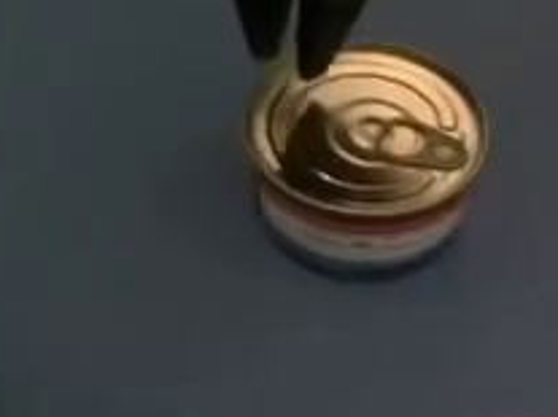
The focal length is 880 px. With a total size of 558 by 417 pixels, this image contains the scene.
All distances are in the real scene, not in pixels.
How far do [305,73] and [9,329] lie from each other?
13.1 cm

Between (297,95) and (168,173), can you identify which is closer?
(297,95)

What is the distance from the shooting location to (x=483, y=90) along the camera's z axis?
1.292ft

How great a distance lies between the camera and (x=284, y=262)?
33.3cm

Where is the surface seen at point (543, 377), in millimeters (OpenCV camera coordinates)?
(92, 59, 297)

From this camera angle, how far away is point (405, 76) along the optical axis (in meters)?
0.331

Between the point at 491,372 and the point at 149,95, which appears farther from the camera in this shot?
the point at 149,95

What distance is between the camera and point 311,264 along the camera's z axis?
13.07 inches

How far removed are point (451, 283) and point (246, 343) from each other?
0.078m

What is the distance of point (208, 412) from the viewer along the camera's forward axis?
0.293m

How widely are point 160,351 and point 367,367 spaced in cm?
6.9

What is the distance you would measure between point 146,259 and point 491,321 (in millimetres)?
126

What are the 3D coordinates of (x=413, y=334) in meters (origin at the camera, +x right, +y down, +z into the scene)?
(0.047, 0.045, 0.310)

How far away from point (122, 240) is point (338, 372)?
9.5 cm

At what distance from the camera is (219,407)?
0.294 meters

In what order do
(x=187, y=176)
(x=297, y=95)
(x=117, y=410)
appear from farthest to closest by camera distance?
(x=187, y=176) > (x=297, y=95) > (x=117, y=410)

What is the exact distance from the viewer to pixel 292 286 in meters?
0.326

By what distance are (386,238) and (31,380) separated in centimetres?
12.4

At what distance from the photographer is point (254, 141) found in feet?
1.048

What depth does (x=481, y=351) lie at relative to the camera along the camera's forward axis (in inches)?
12.00

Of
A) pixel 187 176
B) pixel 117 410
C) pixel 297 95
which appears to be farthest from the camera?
pixel 187 176

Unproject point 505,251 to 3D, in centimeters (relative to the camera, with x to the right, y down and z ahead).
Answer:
(8.7, 1.6, 33.4)
